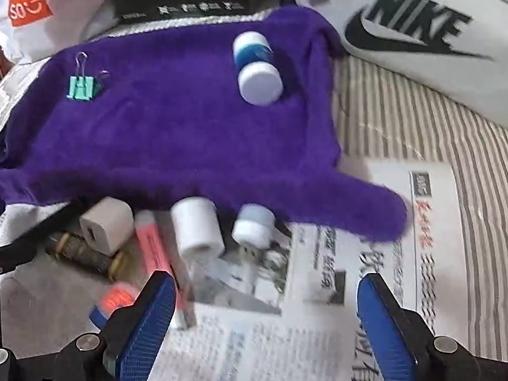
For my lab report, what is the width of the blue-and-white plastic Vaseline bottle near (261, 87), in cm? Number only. 3
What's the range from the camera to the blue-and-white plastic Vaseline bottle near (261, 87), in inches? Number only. 10
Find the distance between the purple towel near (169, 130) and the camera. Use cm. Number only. 28
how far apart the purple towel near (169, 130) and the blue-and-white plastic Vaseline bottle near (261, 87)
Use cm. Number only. 9
